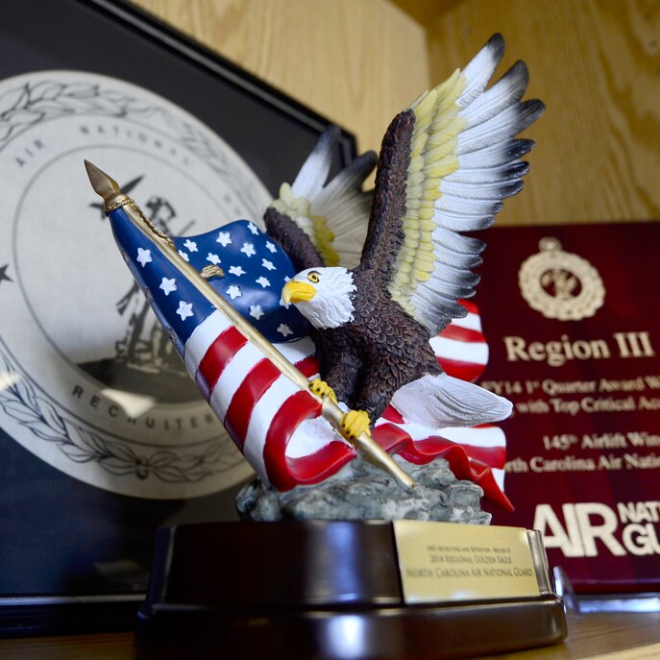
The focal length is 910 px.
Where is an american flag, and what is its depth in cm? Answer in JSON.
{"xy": [263, 387], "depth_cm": 35.4}
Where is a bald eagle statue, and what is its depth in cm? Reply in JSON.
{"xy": [405, 245], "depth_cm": 38.4}
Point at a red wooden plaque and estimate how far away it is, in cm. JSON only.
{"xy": [628, 414], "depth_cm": 53.9}
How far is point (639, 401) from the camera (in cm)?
54.3
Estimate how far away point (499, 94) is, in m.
0.388
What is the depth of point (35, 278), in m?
0.452
